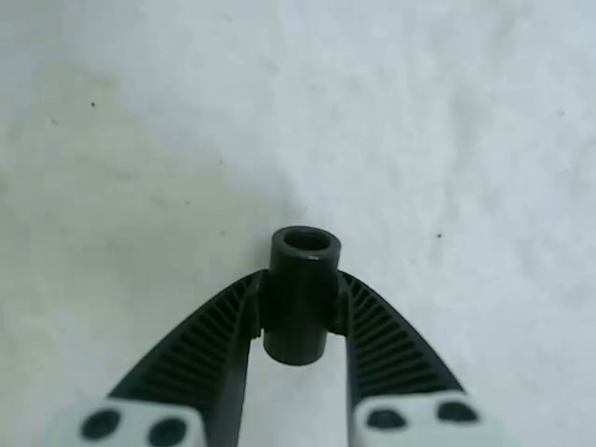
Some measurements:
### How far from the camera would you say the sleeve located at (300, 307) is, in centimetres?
11.5

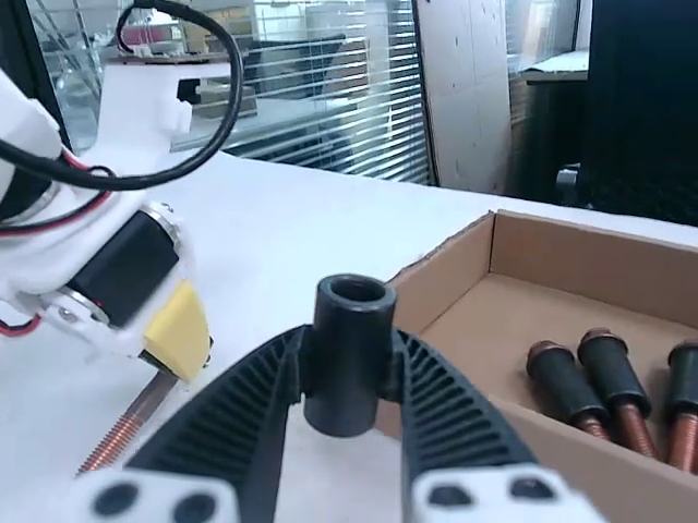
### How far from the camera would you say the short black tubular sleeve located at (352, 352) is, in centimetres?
11.2

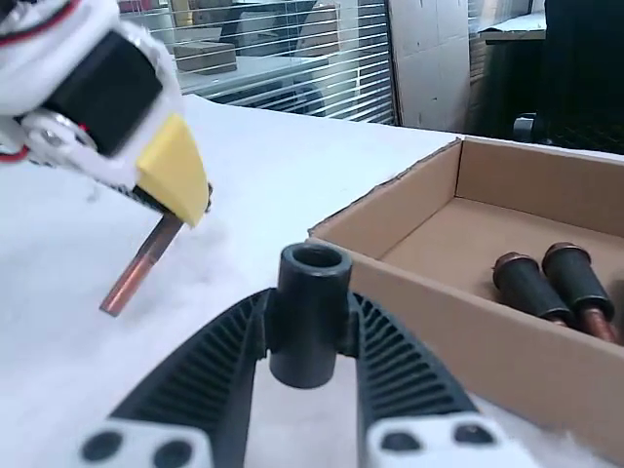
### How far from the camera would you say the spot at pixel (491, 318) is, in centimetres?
14.6

